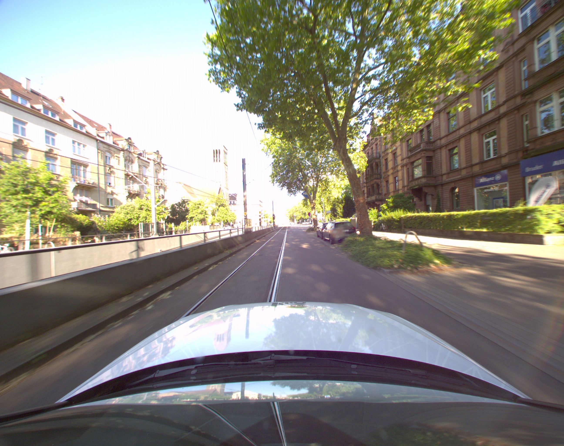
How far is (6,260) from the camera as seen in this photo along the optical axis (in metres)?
8.46

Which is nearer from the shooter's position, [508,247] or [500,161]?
[508,247]

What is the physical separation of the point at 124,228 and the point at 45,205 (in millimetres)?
16805

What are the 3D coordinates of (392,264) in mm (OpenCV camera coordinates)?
(3103, 1241, 6145)

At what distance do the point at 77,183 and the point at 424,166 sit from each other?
4507 cm

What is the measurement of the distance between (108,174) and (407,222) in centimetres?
4563

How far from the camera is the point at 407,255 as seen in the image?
253 inches

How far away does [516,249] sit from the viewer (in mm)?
7677

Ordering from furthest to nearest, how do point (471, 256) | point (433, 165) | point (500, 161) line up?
point (433, 165) > point (500, 161) > point (471, 256)

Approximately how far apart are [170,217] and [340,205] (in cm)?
6206

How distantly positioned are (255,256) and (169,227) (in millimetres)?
41943

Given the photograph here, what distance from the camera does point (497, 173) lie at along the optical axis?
53.2 ft

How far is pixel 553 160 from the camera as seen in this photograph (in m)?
11.5

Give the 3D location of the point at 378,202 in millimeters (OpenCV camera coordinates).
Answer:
(15565, -3127, 35484)

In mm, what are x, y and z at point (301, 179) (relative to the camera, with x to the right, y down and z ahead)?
(2662, -7102, 35663)

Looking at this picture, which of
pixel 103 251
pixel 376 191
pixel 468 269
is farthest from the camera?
pixel 376 191

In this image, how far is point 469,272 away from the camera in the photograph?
5.31 m

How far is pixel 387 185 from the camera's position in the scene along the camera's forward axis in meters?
34.5

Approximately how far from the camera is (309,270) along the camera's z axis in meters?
6.55

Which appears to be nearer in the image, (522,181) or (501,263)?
(501,263)

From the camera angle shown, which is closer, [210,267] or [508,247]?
[210,267]

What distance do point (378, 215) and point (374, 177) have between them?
13.2 metres

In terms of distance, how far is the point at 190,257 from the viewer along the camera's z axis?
287 inches
